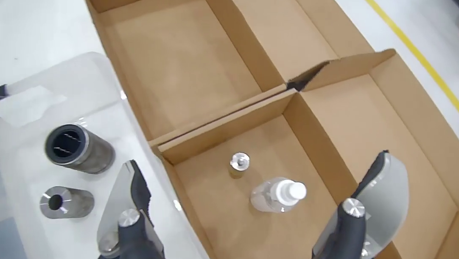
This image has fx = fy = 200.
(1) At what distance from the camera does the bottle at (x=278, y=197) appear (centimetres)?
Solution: 19.4 centimetres
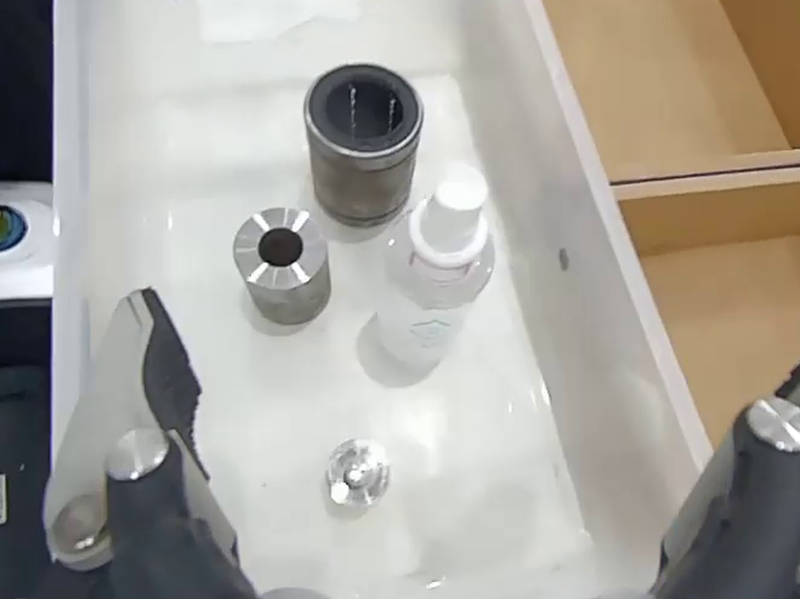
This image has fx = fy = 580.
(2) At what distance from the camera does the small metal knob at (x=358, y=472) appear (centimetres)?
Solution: 24.7 centimetres
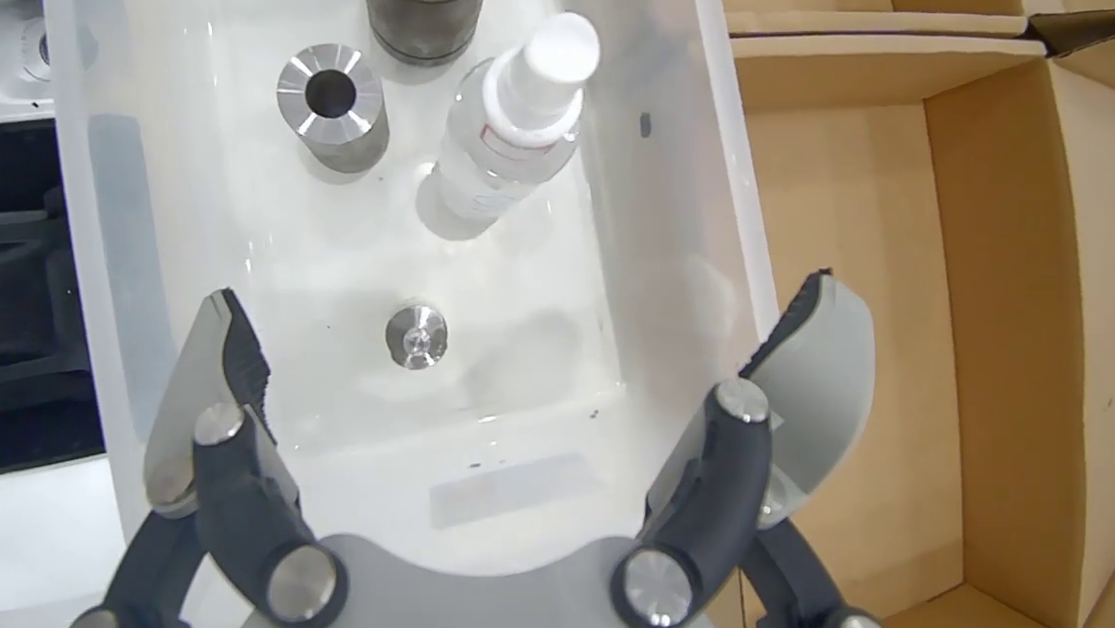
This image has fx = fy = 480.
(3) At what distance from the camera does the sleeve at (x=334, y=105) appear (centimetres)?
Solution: 18.4 centimetres
